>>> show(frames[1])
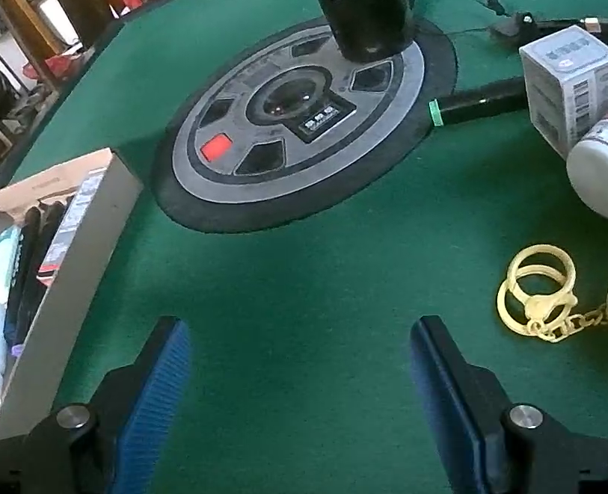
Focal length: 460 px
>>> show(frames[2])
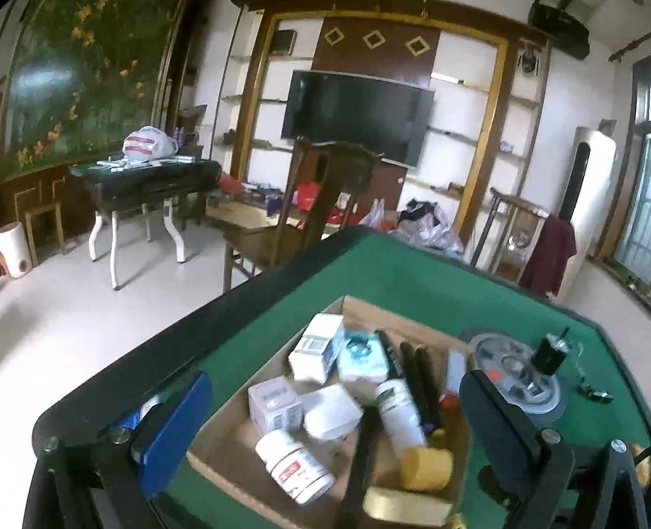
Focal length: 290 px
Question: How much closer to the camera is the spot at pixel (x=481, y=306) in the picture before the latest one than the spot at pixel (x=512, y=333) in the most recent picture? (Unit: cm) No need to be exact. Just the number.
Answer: 29

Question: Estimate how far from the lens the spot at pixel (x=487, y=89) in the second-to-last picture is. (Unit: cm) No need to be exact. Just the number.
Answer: 21

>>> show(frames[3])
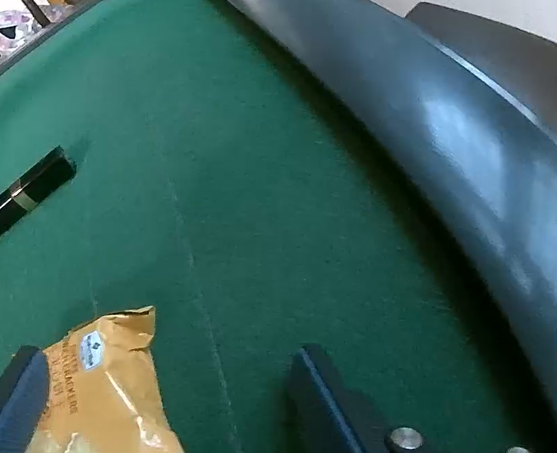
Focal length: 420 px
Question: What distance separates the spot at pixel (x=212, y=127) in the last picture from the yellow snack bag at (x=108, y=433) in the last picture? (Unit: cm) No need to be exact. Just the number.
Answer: 16

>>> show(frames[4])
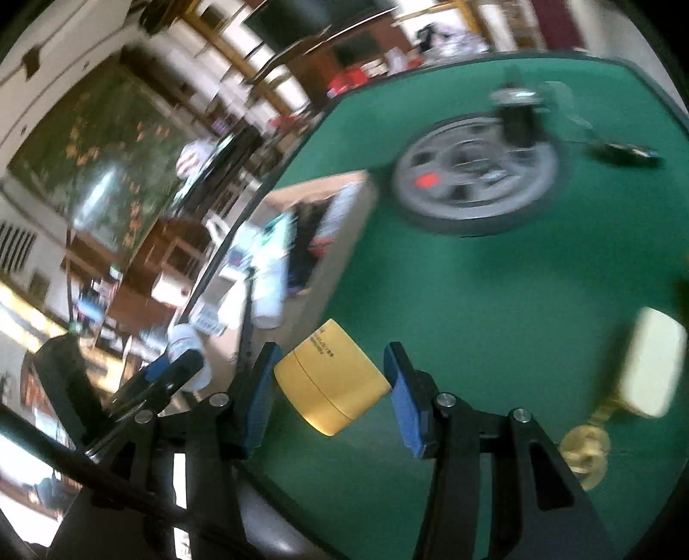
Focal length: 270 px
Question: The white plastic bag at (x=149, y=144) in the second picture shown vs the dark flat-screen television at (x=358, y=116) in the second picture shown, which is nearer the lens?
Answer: white plastic bag

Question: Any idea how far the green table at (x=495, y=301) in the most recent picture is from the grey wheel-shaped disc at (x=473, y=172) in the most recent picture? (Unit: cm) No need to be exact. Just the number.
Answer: 15

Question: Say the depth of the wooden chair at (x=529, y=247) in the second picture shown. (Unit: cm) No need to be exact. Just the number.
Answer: 116

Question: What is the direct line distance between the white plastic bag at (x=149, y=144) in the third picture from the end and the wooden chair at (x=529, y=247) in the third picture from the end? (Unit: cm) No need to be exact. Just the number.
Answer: 210

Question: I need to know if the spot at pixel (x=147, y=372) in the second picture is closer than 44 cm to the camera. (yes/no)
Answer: yes

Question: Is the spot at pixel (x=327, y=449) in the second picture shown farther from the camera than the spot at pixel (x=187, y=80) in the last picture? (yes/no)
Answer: no

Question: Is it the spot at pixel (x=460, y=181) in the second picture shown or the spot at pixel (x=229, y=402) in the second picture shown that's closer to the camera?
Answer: spot at pixel (x=229, y=402) in the second picture shown

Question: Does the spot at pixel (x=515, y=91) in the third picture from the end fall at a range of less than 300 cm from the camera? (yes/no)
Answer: yes

